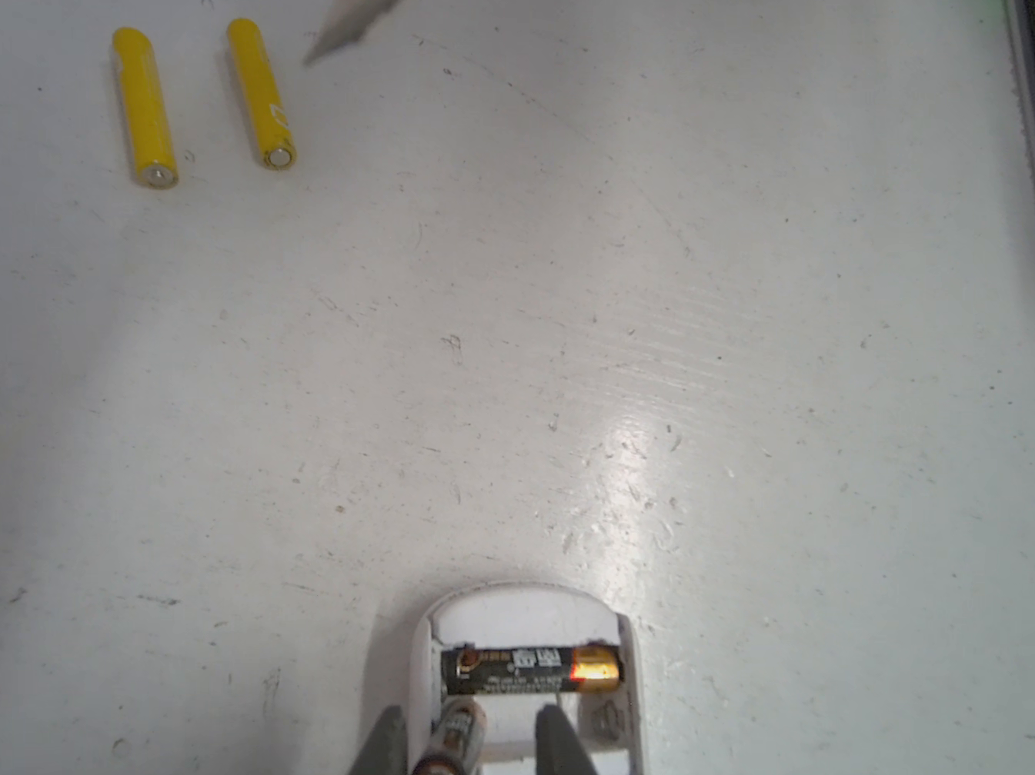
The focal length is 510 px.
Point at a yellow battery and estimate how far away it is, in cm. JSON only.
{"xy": [255, 74], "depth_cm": 15.4}
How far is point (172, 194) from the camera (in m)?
0.148
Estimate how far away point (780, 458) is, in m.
0.169
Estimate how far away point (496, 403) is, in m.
0.153
